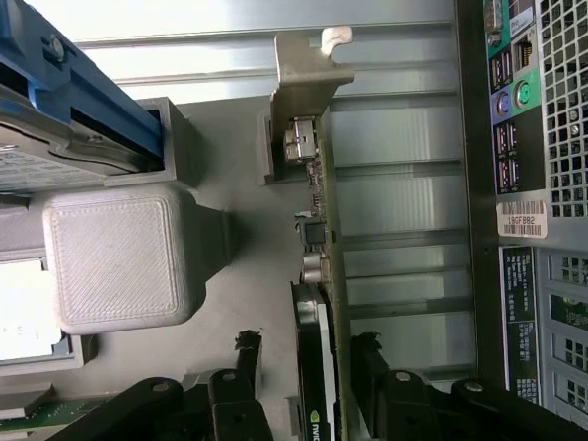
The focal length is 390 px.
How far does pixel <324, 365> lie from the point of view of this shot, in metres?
From the viewpoint of this photo, pixel <324, 365> is 0.141 metres away.
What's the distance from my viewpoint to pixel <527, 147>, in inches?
The range from the camera to pixel <527, 147> is 7.2 inches.
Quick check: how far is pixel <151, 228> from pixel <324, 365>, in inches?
As the crow flies, pixel <151, 228> to pixel <324, 365> is 3.6 inches.
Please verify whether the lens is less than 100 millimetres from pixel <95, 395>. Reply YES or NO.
NO
